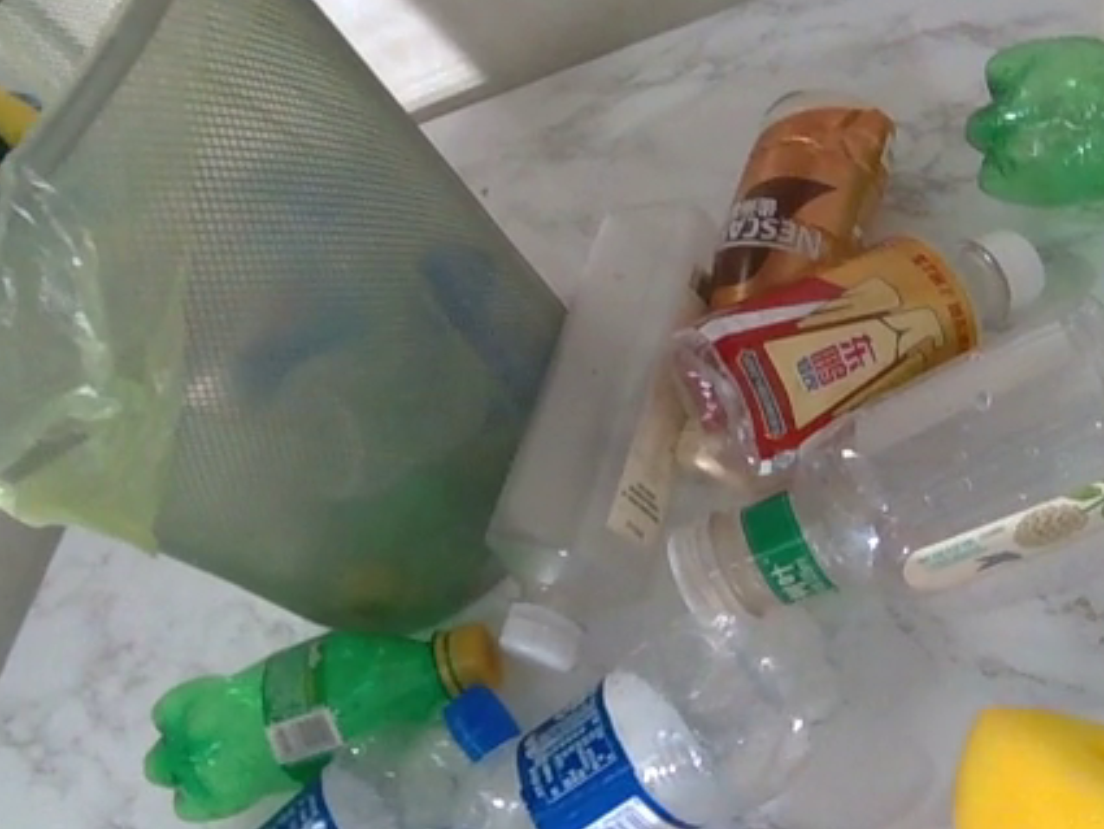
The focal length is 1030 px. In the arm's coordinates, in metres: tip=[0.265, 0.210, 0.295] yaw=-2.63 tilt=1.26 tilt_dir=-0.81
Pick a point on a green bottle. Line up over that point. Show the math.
Green bottle: at (315, 708)
Where the gripper would land: below the image
Offset right in the image ≈ -0.240 m
Offset up in the image ≈ 0.145 m
Image right, in the arm's axes = (cos(yaw), sin(yaw)) = (cos(-2.63), sin(-2.63)) = (-0.872, -0.490)
Image up, in the arm's axes = (-sin(yaw), cos(yaw)) = (0.490, -0.872)
Move = offset right × image right + offset up × image up = -0.240 × (-0.872, -0.490) + 0.145 × (0.490, -0.872) = (0.280, -0.009) m
New position = tip + move = (0.265, 0.210) + (0.280, -0.009) = (0.545, 0.201) m
Length of the move = √(0.280² + (-0.009)²) = 0.280 m
Lined up already (within 0.02 m)? 0.280 ≥ 0.02, so no
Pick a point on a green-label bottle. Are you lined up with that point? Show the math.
Green-label bottle: at (926, 523)
Where the gripper would land: below the image
Offset right in the image ≈ 0.010 m
Offset up in the image ≈ 0.144 m
Image right, in the arm's axes = (cos(yaw), sin(yaw)) = (cos(-2.63), sin(-2.63)) = (-0.872, -0.490)
Image up, in the arm's axes = (-sin(yaw), cos(yaw)) = (0.490, -0.872)
Move = offset right × image right + offset up × image up = 0.010 × (-0.872, -0.490) + 0.144 × (0.490, -0.872) = (0.062, -0.130) m
New position = tip + move = (0.265, 0.210) + (0.062, -0.130) = (0.327, 0.080) m
Length of the move = √(0.062² + (-0.130)²) = 0.144 m
Lined up (within 0.02 m)? 0.144 ≥ 0.02, so no
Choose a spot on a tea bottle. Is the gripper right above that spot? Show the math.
Tea bottle: at (848, 344)
Where the gripper would land: below the image
Offset right in the image ≈ 0.009 m
Offset up in the image ≈ 0.204 m
Image right, in the arm's axes = (cos(yaw), sin(yaw)) = (cos(-2.63), sin(-2.63)) = (-0.872, -0.490)
Image up, in the arm's axes = (-sin(yaw), cos(yaw)) = (0.490, -0.872)
Move = offset right × image right + offset up × image up = 0.009 × (-0.872, -0.490) + 0.204 × (0.490, -0.872) = (0.092, -0.182) m
New position = tip + move = (0.265, 0.210) + (0.092, -0.182) = (0.357, 0.028) m
Length of the move = √(0.092² + (-0.182)²) = 0.204 m
Lined up (within 0.02 m)? 0.204 ≥ 0.02, so no
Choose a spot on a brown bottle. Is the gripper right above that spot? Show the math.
Brown bottle: at (796, 201)
Where the gripper would land: below the image
Offset right in the image ≈ 0.007 m
Offset up in the image ≈ 0.290 m
Image right, in the arm's axes = (cos(yaw), sin(yaw)) = (cos(-2.63), sin(-2.63)) = (-0.872, -0.490)
Image up, in the arm's axes = (-sin(yaw), cos(yaw)) = (0.490, -0.872)
Move = offset right × image right + offset up × image up = 0.007 × (-0.872, -0.490) + 0.290 × (0.490, -0.872) = (0.136, -0.256) m
New position = tip + move = (0.265, 0.210) + (0.136, -0.256) = (0.401, -0.046) m
Length of the move = √(0.136² + (-0.256)²) = 0.290 m
Lined up (within 0.02 m)? 0.290 ≥ 0.02, so no
